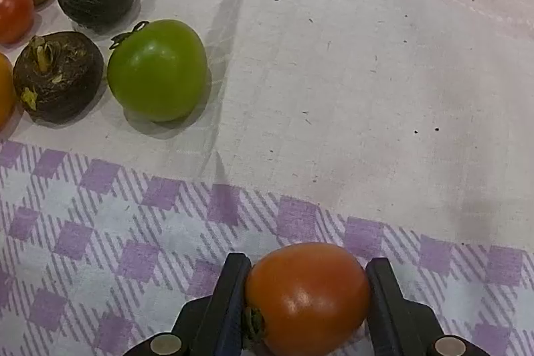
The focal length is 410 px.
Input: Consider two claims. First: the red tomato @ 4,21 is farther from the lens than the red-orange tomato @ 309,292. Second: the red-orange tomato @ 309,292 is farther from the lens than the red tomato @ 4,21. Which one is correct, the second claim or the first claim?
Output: the first claim
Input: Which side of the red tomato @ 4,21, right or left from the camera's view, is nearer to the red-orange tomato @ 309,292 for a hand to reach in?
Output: right
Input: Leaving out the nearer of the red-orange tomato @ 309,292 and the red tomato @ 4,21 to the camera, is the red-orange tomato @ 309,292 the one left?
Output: no
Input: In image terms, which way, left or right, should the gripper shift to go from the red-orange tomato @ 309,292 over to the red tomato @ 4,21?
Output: left
